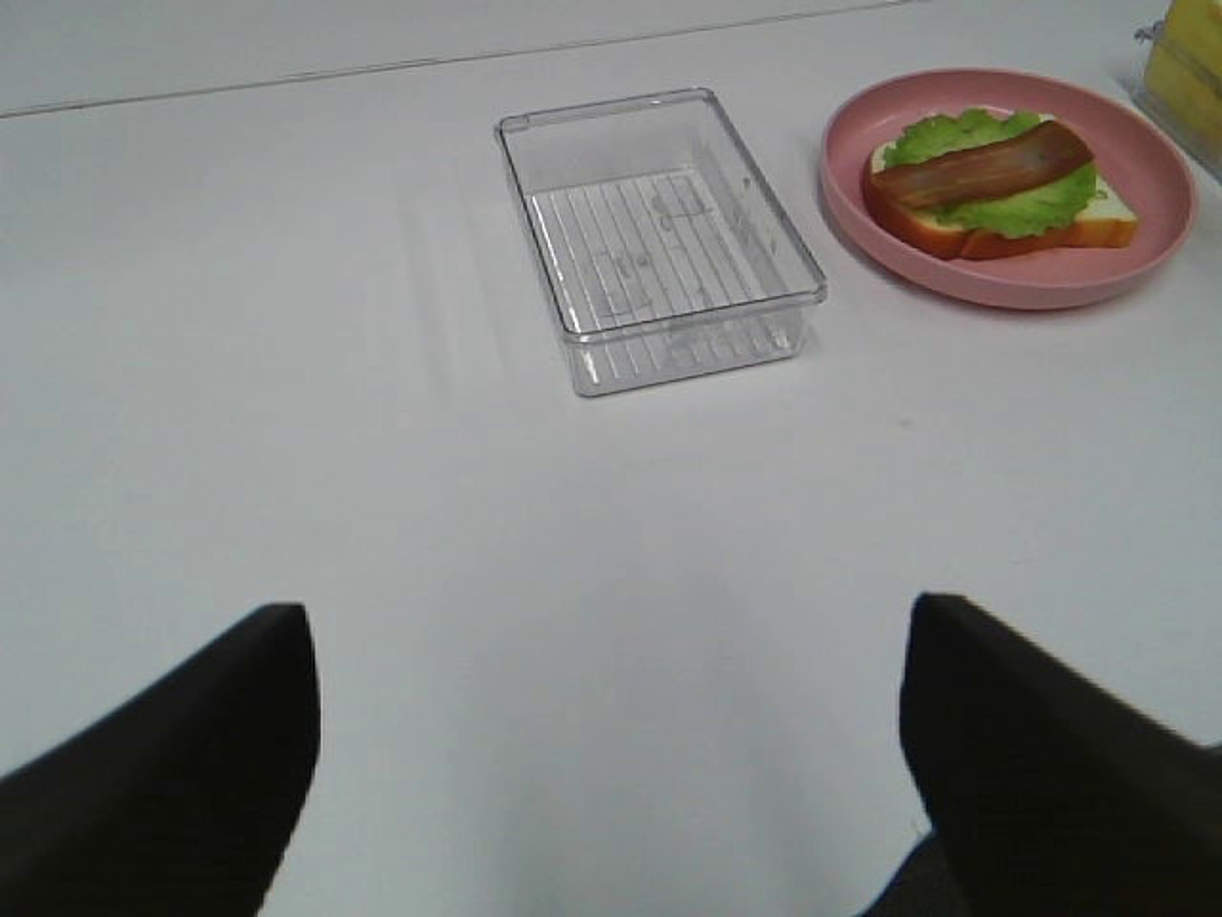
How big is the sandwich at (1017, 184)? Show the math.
Physical size: about 13.9 cm
Edges: (863, 184), (1108, 184)
Size in the image = 1108 - 863 = 245 px
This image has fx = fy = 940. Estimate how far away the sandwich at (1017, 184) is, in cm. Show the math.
Distance = focal length * physical size / size in the image = 940 * 13.9 / 245 = 53.3 cm
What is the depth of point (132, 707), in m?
0.09
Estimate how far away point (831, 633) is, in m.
0.39
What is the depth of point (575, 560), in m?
0.41
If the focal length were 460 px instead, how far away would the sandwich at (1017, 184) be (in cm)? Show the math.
Distance = focal length * physical size / size in the image = 460 * 13.9 / 245 = 26.1 cm
